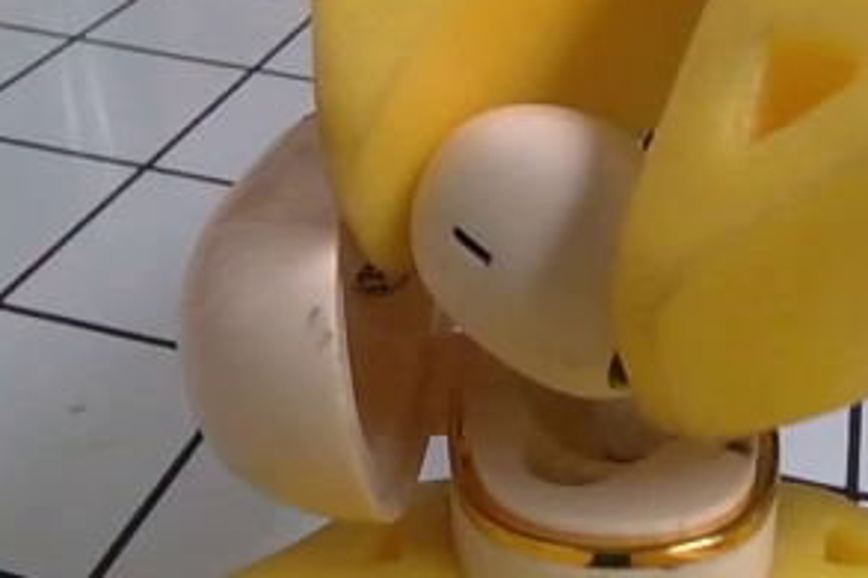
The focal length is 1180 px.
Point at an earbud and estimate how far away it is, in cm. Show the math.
Position in the image: (519, 203)
Endpoints: (515, 367), (532, 107)
Size in pixels = √((532 - 515)² + (367 - 107)²) = 261 px
Actual size ≈ 1.5 cm
Depth = focal length × actual size / size in pixels = 1180 × 1.5 / 261 = 6.8 cm
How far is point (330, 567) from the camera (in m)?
0.074
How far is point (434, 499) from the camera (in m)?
0.082
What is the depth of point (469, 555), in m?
0.072
